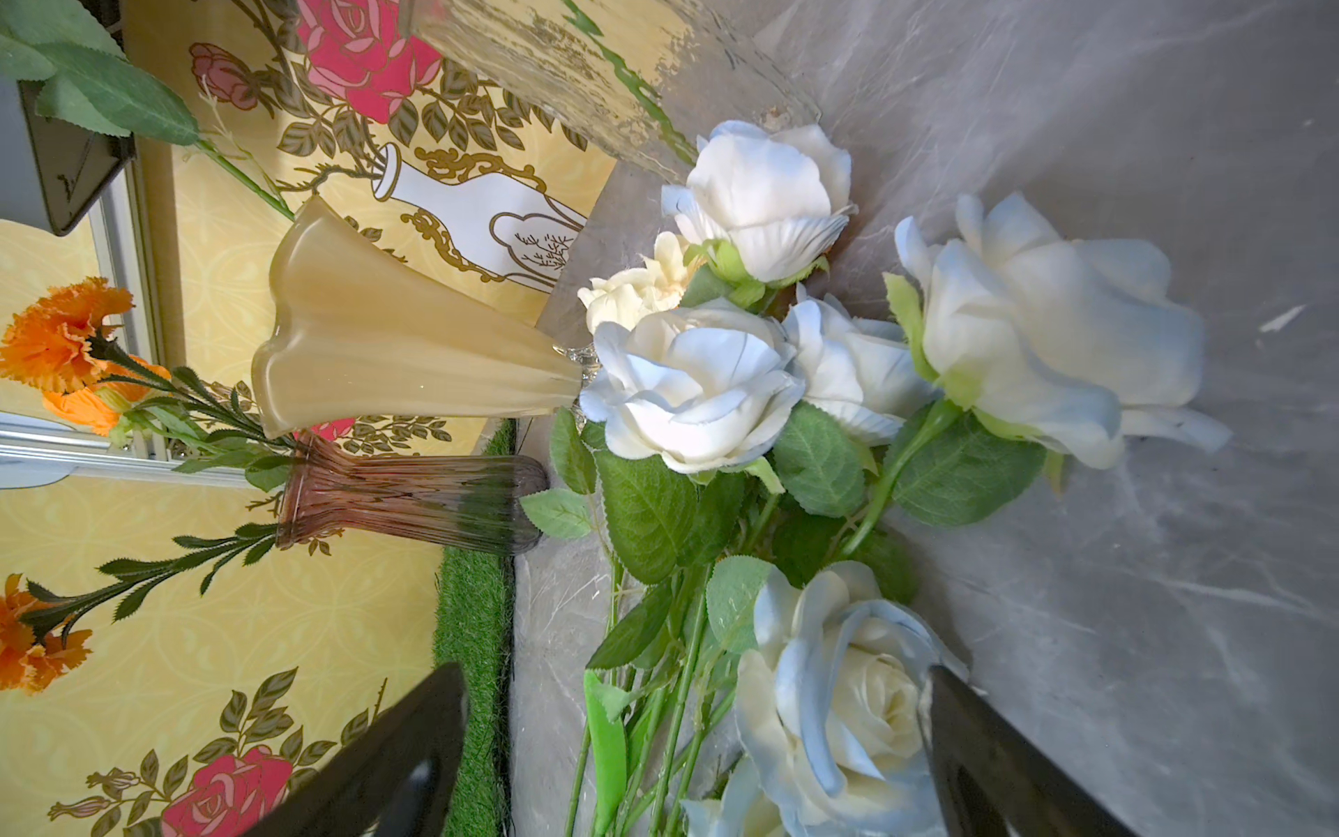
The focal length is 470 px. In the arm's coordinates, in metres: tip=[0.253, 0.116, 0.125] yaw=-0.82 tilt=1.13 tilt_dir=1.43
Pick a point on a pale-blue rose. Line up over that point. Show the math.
Pale-blue rose: at (842, 695)
Spot straight below the gripper: (970, 648)
Offset right in the picture ≈ -0.021 m
Offset up in the picture ≈ -0.012 m
Picture right, in the arm's axes = (cos(yaw), sin(yaw)) = (cos(-0.82), sin(-0.82)) = (0.682, -0.731)
Picture up, in the arm's axes = (-sin(yaw), cos(yaw)) = (0.731, 0.682)
Move = offset right × picture right + offset up × picture up = -0.021 × (0.682, -0.731) + (-0.012) × (0.731, 0.682) = (-0.023, 0.007) m
Goal = tip + move = (0.253, 0.116) + (-0.023, 0.007) = (0.230, 0.123) m
Length of the move = √((-0.023)² + 0.007²) = 0.024 m
Lined up to begin with (within 0.02 m)? 0.024 ≥ 0.02, so no
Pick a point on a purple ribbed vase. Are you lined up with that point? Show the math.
Purple ribbed vase: at (415, 500)
Spot straight below the gripper: (970, 648)
Offset right in the picture ≈ -0.422 m
Offset up in the picture ≈ 0.089 m
Picture right, in the arm's axes = (cos(yaw), sin(yaw)) = (cos(-0.82), sin(-0.82)) = (0.682, -0.731)
Picture up, in the arm's axes = (-sin(yaw), cos(yaw)) = (0.731, 0.682)
Move = offset right × picture right + offset up × picture up = -0.422 × (0.682, -0.731) + 0.089 × (0.731, 0.682) = (-0.223, 0.369) m
Goal = tip + move = (0.253, 0.116) + (-0.223, 0.369) = (0.030, 0.485) m
Length of the move = √((-0.223)² + 0.369²) = 0.431 m
Lined up (within 0.02 m)? 0.431 ≥ 0.02, so no
